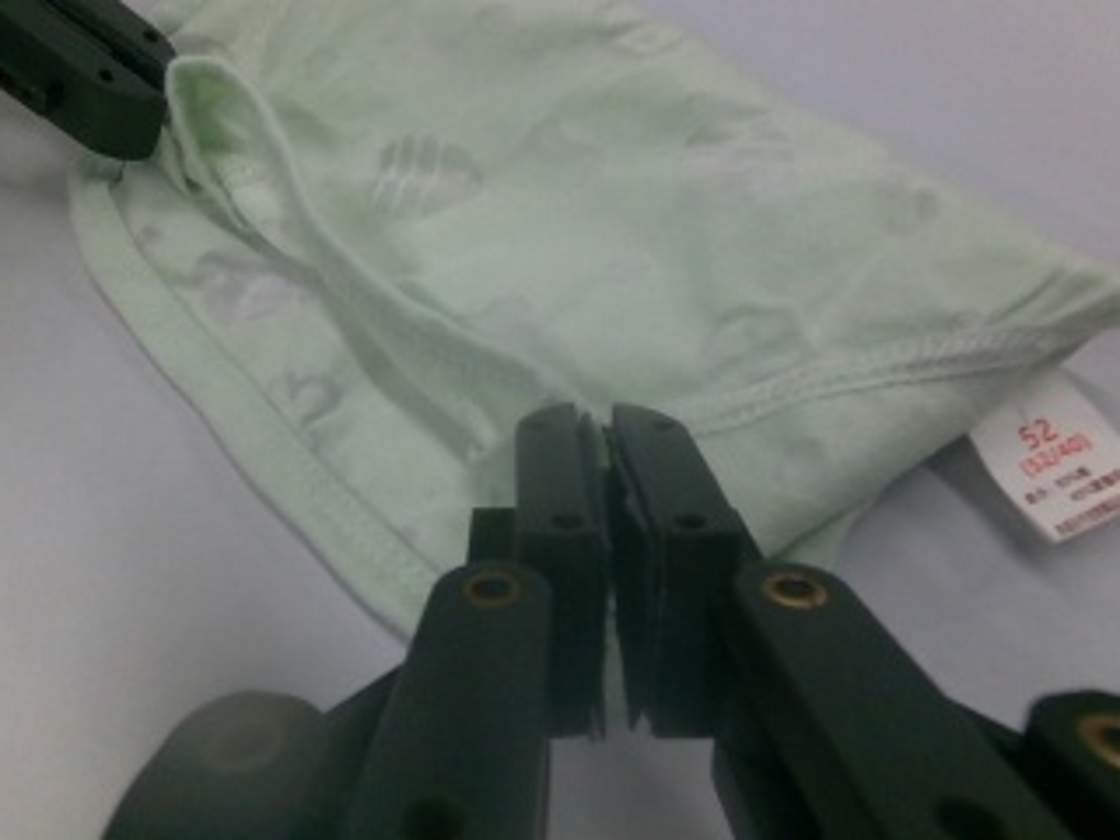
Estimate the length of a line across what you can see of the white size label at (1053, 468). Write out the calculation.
Real span ~ 2.1 cm
Endpoints: (1012, 507), (1104, 421)
Span in pixels = sqrt((1104 - 1012)**2 + (507 - 421)**2) = 126 px
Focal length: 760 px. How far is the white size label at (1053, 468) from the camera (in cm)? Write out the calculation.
Depth = focal length * real span / span in pixels = 760 * 2.1 / 126 = 12.7 cm
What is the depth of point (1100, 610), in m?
0.11
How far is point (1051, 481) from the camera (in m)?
0.12
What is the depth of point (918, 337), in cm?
9.6
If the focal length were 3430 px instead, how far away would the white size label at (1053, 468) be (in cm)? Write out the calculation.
Depth = focal length * real span / span in pixels = 3430 * 2.1 / 126 = 57.2 cm
